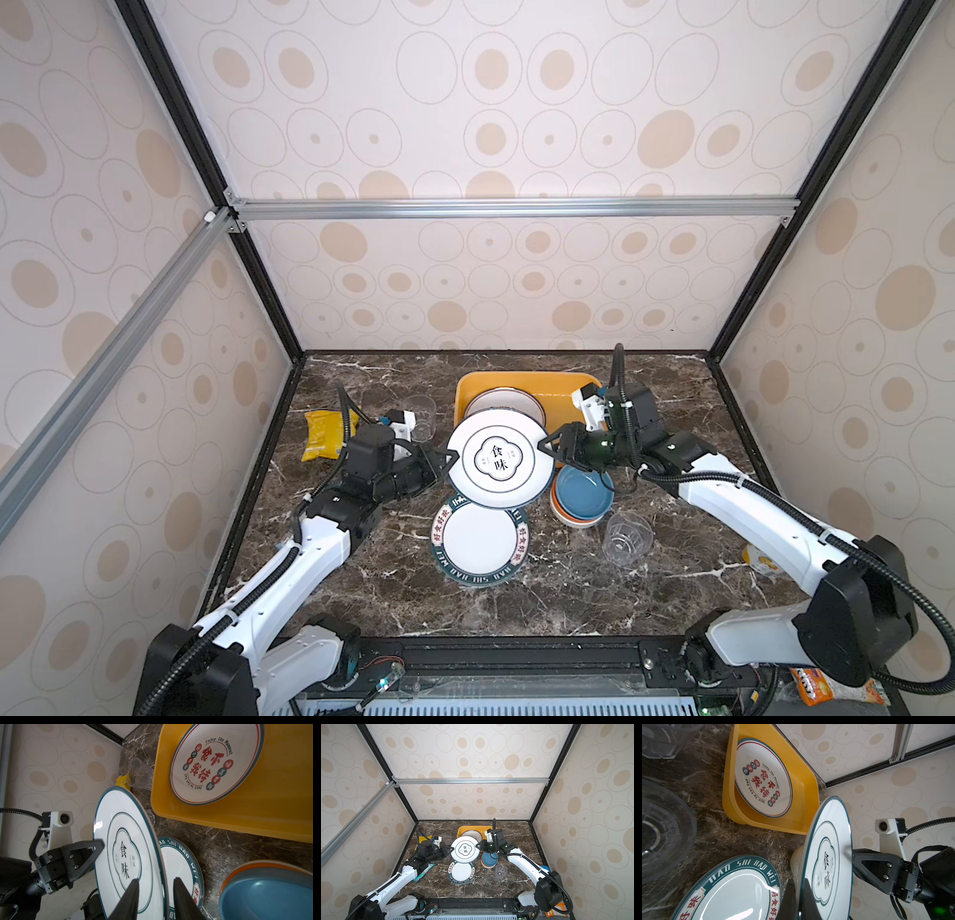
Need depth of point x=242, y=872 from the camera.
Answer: 12.7 centimetres.
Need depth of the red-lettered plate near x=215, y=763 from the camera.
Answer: 24.2 centimetres.
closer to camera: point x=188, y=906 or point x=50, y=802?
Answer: Point x=188, y=906.
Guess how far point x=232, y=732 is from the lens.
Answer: 21.9 centimetres.
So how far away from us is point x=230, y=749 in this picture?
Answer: 22.2 centimetres.
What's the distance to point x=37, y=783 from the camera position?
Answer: 48.4 centimetres.
